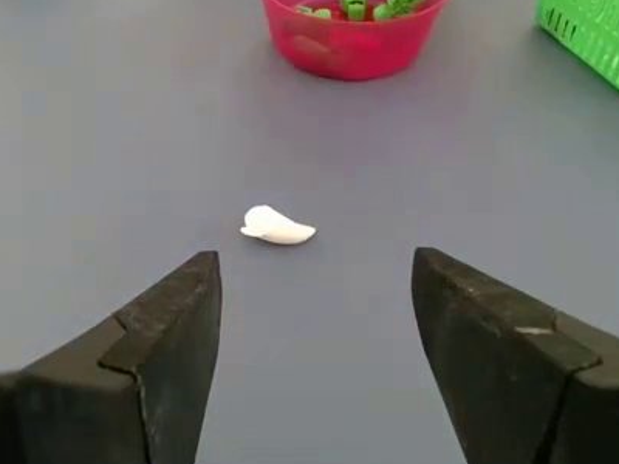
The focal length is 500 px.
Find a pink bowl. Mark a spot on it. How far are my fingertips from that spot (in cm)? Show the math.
Where the fingertips would meet: pixel (315, 279), depth ~ 10.9 cm
Pink bowl: pixel (336, 48), depth ~ 28.5 cm
Forward = object depth - fingertip depth = 28.5 - 10.9 = 17.6 cm
Right of the fingertips ~ 2.9 cm
Down from the fingertips ~ -10.1 cm
Straight-line distance = sqrt(forward**2 + right**2 + down**2) = sqrt(17.6**2 + 2.9**2 + (-10.1)**2) = 20.5 cm
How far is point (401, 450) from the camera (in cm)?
17.3
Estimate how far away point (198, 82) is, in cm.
31.3
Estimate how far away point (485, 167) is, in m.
0.258
